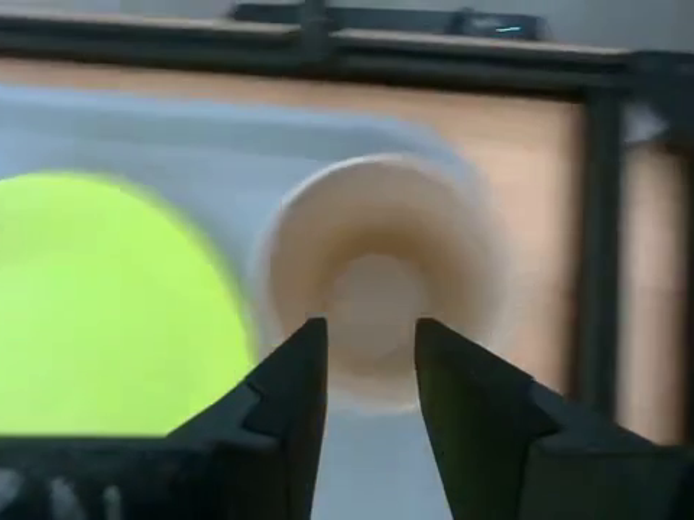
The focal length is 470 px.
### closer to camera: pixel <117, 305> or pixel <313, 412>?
pixel <313, 412>

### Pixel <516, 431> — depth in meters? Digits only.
0.062

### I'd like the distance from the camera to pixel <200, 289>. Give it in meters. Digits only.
0.214

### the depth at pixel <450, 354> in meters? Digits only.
0.085

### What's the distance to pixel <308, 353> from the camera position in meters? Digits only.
0.083

